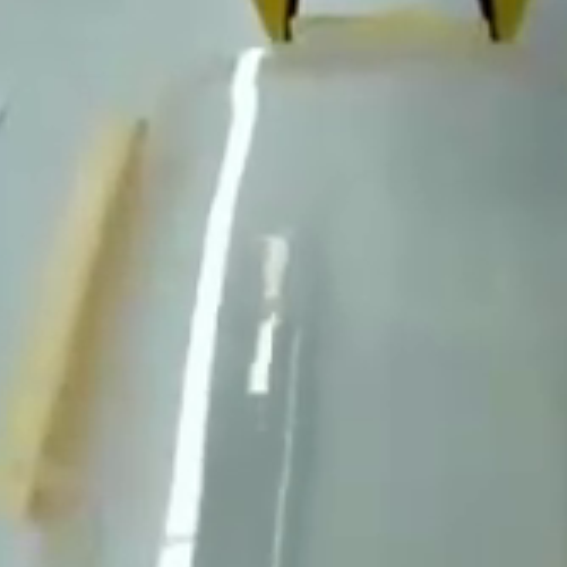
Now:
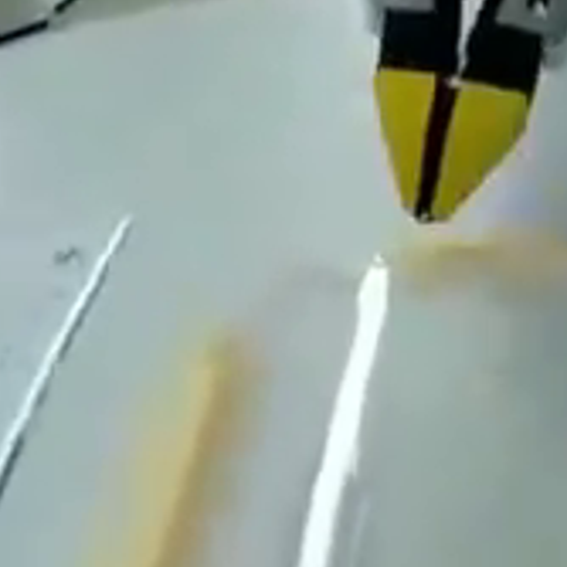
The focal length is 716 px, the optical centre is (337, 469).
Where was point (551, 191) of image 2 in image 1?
[446, 9]
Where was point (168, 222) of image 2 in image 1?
[51, 80]
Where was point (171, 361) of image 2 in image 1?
[61, 216]
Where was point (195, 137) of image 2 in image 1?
out of view
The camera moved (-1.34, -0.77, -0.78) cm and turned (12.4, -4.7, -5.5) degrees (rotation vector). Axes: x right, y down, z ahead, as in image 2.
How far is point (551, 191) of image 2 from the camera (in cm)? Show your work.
Match in image 1: (446, 9)
Lens distortion: too large to triangulate
Depth ~ 36.1 cm
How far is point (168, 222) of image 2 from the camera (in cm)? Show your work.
Match in image 1: (51, 80)
Lens distortion: too large to triangulate
Depth ~ 40.6 cm
